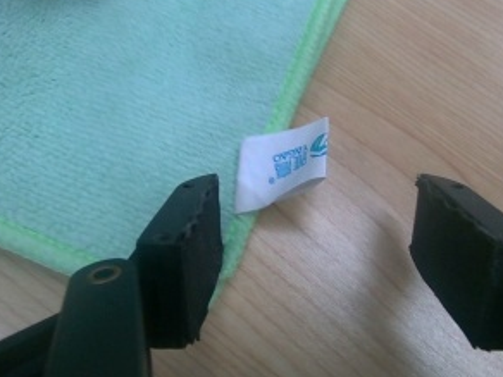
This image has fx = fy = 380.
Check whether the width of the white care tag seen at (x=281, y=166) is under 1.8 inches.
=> yes
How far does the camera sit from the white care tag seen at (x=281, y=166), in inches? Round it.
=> 4 inches
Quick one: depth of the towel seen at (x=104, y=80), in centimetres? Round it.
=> 12 centimetres
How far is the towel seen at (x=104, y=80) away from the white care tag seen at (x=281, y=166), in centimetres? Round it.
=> 6 centimetres
